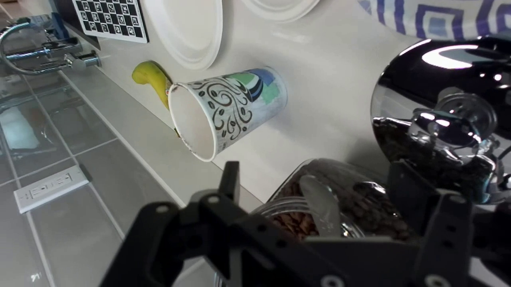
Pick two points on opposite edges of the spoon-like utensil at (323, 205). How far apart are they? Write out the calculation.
Real size ≈ 2.1 cm
Edge pixels: (310, 211), (338, 199)
Size in the image = √((338 − 310)² + (211 − 199)²) = 30 px
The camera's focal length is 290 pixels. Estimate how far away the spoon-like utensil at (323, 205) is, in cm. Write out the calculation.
Depth = focal length × real size ÷ size in the image = 290 × 2.1 ÷ 30 = 20.3 cm
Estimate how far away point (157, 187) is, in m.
0.55
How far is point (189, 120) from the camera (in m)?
0.34
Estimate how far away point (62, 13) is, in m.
1.07
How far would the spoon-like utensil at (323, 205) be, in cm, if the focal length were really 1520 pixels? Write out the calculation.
Depth = focal length × real size ÷ size in the image = 1520 × 2.1 ÷ 30 = 106.4 cm
